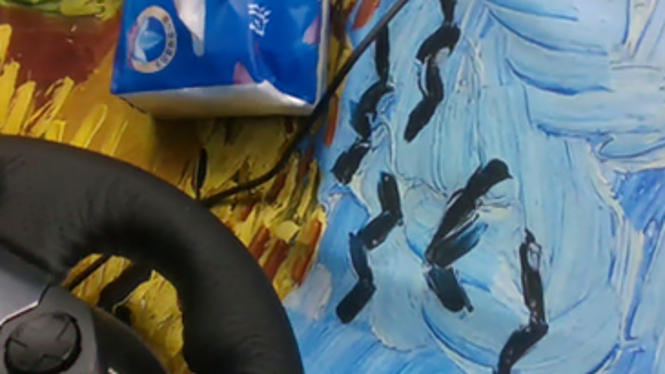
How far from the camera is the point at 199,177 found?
1.319 ft

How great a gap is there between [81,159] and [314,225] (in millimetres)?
114

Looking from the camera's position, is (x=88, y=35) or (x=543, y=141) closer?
(x=543, y=141)

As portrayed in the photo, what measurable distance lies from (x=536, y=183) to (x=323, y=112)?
100 mm

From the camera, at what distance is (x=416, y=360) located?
36.7 centimetres

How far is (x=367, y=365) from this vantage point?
37.0cm

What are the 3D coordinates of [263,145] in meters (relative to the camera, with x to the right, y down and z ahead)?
(-0.034, -0.020, 0.395)

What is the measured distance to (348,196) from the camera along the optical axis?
0.379m

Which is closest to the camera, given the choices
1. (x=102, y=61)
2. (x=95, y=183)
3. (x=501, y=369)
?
(x=95, y=183)

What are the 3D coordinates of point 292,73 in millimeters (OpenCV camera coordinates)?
(-18, -51, 368)

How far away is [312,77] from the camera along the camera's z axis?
372mm

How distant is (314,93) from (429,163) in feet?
0.201

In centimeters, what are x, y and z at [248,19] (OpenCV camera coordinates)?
(-3.7, -7.4, 36.1)

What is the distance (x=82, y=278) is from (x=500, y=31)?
0.767 feet

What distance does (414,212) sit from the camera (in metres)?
0.376

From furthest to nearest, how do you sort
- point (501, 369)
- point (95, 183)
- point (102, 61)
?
point (102, 61) > point (501, 369) > point (95, 183)

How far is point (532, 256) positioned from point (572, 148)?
0.164ft

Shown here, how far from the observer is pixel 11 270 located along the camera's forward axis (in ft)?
0.952

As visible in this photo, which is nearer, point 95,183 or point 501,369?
point 95,183

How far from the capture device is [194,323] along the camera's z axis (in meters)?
0.282

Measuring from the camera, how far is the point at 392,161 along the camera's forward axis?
0.381 m

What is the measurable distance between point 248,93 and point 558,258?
153mm

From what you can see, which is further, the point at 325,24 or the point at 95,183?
the point at 325,24
